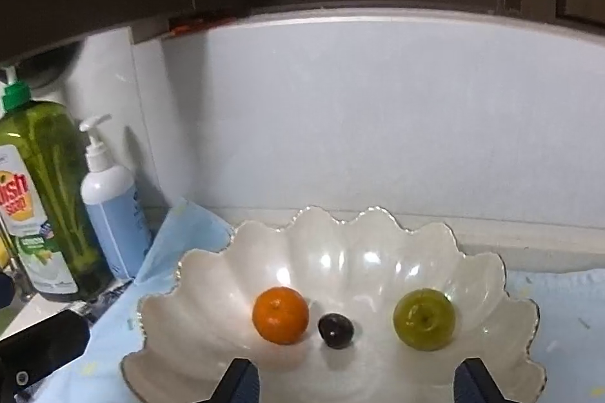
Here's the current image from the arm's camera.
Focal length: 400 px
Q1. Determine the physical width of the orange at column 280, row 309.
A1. 45 millimeters

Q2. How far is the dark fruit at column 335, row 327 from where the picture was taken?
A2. 304 millimeters

